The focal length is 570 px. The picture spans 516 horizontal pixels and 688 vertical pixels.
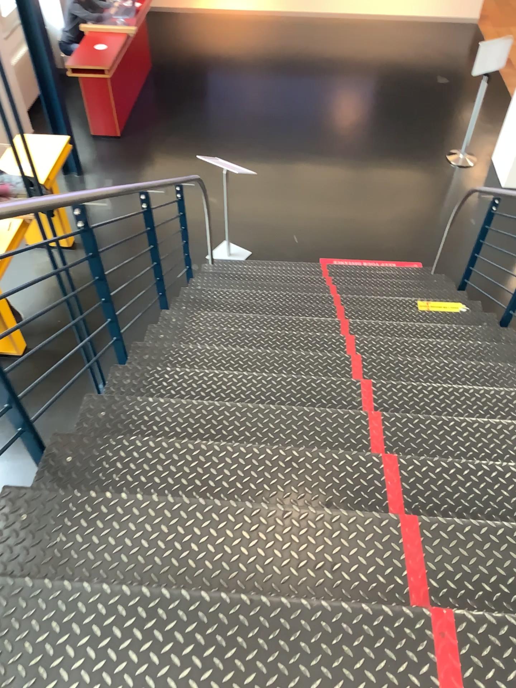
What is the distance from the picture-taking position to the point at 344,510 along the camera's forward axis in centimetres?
163

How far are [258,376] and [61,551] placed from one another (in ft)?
4.27

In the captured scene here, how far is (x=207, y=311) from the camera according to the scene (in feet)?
12.0

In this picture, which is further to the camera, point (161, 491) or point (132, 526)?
point (161, 491)

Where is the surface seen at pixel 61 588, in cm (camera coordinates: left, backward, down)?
(44, -127, 56)

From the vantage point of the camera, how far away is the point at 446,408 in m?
2.35

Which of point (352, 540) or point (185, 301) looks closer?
point (352, 540)

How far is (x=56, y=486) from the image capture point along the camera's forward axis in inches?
65.8

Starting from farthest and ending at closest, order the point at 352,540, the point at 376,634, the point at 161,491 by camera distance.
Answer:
the point at 161,491 → the point at 352,540 → the point at 376,634

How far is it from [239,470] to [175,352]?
119 centimetres

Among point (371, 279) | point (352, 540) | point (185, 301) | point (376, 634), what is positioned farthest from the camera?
point (371, 279)

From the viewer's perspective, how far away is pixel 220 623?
1201 millimetres

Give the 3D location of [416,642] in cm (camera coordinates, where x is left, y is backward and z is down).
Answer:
(-33, -119, 64)

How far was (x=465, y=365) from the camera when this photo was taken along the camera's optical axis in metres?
2.85

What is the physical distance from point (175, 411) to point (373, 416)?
30.0 inches

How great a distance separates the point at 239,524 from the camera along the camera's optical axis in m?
1.55

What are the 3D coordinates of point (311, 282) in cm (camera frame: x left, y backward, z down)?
(-44, -457, -44)

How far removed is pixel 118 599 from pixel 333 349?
6.43 ft

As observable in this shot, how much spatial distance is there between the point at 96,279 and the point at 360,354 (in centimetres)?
137

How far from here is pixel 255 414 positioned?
222cm

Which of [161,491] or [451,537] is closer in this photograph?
[451,537]

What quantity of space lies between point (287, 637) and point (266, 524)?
38 centimetres

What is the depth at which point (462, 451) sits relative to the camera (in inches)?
77.8
